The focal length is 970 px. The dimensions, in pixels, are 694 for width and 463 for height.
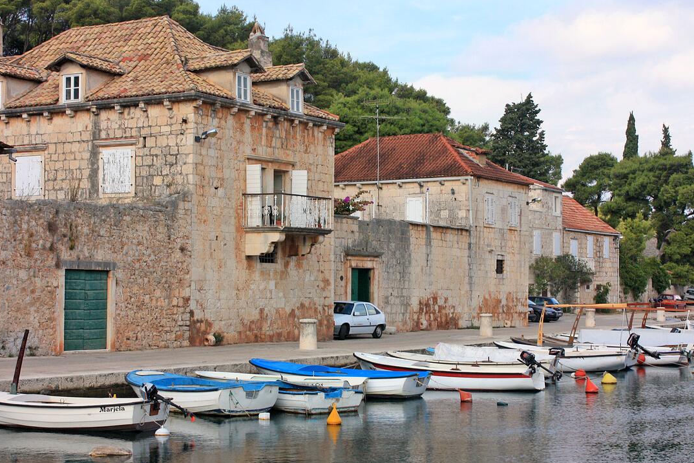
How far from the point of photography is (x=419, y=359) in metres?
24.2

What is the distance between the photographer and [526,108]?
253ft

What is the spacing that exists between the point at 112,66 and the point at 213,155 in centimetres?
436

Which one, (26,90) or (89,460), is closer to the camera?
(89,460)

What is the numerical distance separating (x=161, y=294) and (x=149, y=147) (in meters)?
4.26

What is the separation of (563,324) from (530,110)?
3446 centimetres

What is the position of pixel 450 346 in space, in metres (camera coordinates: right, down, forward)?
(2.77, 3.08, 25.88)

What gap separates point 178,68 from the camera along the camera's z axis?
27867 mm

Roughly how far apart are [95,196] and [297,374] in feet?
34.2

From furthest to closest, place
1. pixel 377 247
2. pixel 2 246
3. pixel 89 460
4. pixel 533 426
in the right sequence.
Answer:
pixel 377 247 → pixel 2 246 → pixel 533 426 → pixel 89 460

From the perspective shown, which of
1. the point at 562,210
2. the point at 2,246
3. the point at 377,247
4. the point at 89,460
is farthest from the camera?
the point at 562,210

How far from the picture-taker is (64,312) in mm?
23644

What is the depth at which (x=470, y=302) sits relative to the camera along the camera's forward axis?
4135 centimetres

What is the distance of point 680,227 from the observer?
253ft

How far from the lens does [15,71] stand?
29.0 m

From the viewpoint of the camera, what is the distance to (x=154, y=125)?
27.0 meters

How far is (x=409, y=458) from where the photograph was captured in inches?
590

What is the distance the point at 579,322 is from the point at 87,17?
3105 cm

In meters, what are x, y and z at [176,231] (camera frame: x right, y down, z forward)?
(-4.61, -0.01, 26.17)

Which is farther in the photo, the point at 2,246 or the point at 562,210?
the point at 562,210

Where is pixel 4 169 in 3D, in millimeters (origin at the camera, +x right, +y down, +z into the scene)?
(-10454, -1902, 29543)

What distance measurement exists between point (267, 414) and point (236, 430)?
1.47 meters

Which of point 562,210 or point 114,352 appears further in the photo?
point 562,210
